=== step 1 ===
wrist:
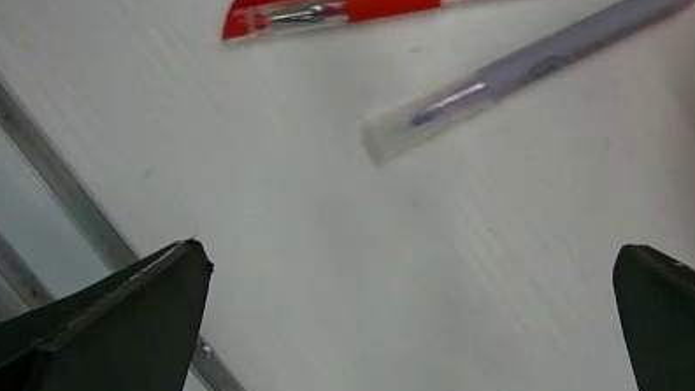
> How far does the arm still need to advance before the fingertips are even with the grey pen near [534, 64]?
The approach depth from the fingertips to the grey pen near [534, 64] is about 83 mm.
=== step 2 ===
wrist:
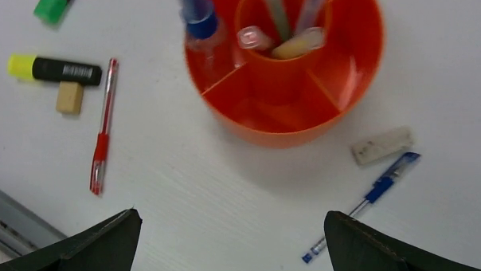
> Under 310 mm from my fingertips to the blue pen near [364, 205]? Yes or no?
yes
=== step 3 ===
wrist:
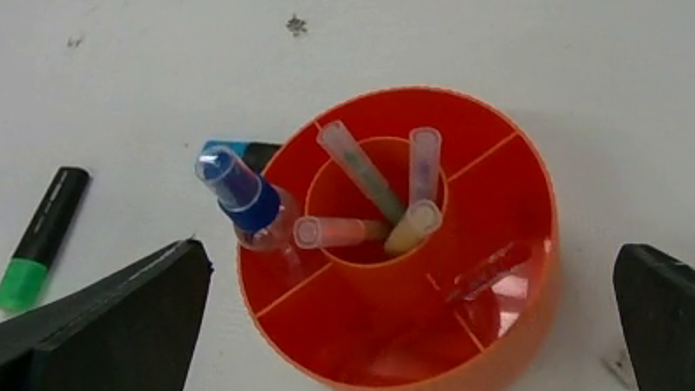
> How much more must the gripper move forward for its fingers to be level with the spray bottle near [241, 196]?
The gripper's remaining advance to be level with the spray bottle near [241, 196] is 87 mm.
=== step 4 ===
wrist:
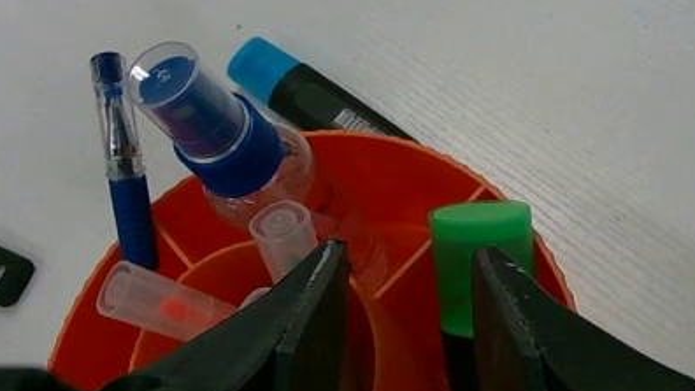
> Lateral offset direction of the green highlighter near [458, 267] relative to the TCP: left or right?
Relative to my fingers, the green highlighter near [458, 267] is on my right.
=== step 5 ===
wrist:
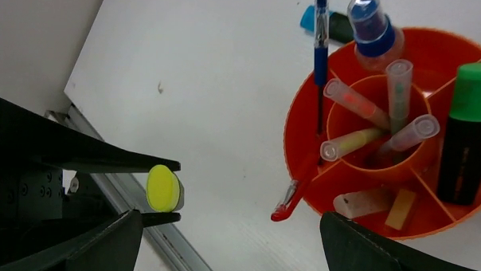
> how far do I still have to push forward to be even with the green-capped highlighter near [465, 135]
The axial distance from the jaws to the green-capped highlighter near [465, 135] is 69 mm.
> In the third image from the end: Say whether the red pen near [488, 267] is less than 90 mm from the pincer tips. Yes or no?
no
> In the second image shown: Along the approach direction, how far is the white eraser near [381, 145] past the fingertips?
In the gripper's forward direction, the gap from the tips to the white eraser near [381, 145] measures 132 mm.
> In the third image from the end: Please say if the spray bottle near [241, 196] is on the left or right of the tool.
The lateral correction needed for the spray bottle near [241, 196] is to the left.
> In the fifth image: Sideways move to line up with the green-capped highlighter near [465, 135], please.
Relative to the jaws, the side-to-side position of the green-capped highlighter near [465, 135] is 151 mm to the right.
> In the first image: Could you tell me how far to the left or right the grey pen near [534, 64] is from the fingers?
Centering the tool tip on the grey pen near [534, 64] calls for a sideways translation of 39 mm to the right.
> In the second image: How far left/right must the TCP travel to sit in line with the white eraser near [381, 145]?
The lateral shift required before the jaws line up with the white eraser near [381, 145] is 143 mm to the right.
